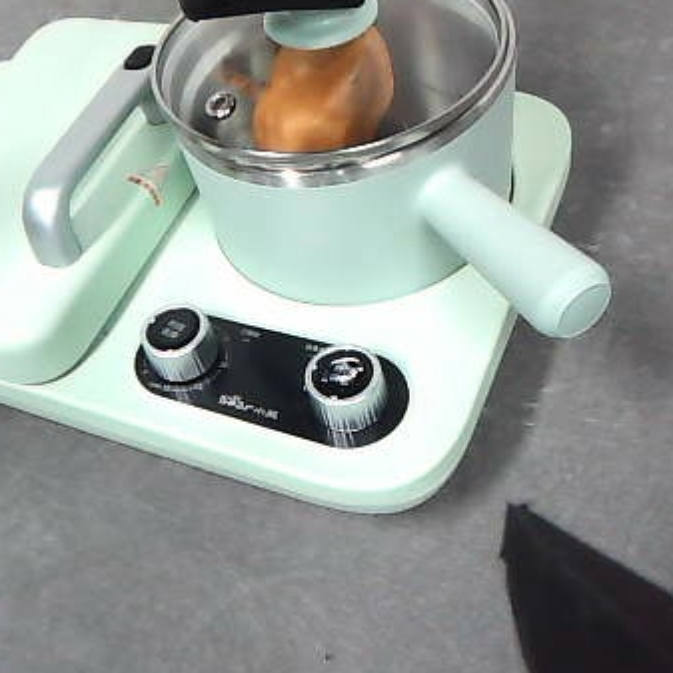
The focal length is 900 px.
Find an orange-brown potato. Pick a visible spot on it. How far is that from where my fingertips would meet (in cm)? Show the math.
Where the fingertips would meet: at (224, 540), depth ≈ 12.3 cm
Orange-brown potato: at (328, 96), depth ≈ 41.0 cm
Forward = object depth - fingertip depth = 41.0 - 12.3 = 28.7 cm
Right of the fingertips ≈ 4.9 cm
Down from the fingertips ≈ -13.4 cm
Straight-line distance = √(forward² + right² + down²) = √(28.7² + 4.9² + (-13.4)²) = 32.1 cm
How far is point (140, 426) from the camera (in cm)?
42.2
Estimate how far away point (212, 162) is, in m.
0.395
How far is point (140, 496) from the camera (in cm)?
45.7
